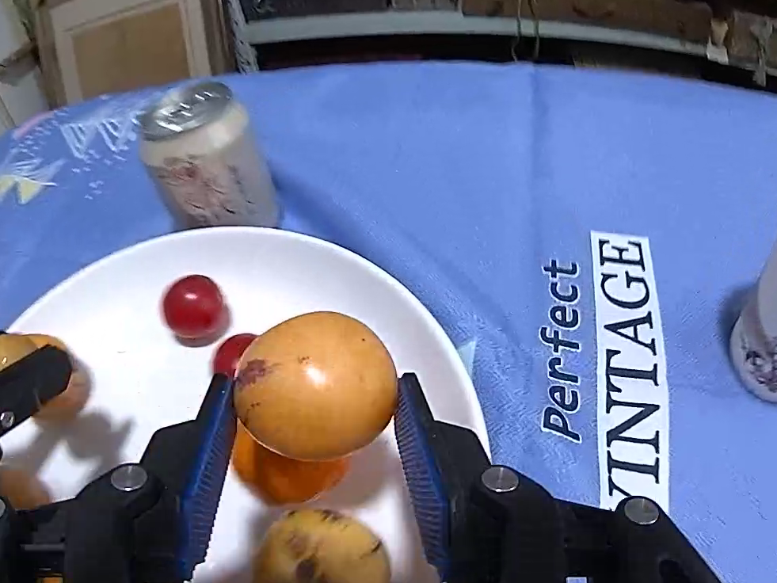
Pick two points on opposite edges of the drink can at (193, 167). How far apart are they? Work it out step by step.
True size ≈ 5.6 cm
Endpoints: (156, 182), (256, 144)
Size in pixels = √((256 - 156)² + (182 - 144)²) = 107 px
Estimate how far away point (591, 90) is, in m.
0.321
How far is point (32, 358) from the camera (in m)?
0.142
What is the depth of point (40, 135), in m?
0.467
